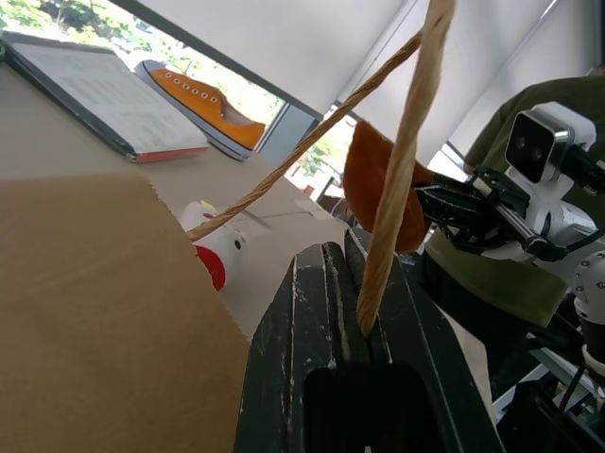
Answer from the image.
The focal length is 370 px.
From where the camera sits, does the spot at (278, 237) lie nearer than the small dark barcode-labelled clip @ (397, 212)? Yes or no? no small dark barcode-labelled clip in view
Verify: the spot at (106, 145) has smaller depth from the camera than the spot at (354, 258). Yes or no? no
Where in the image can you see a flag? flag not found
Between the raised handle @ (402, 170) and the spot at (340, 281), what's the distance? 2.5 cm
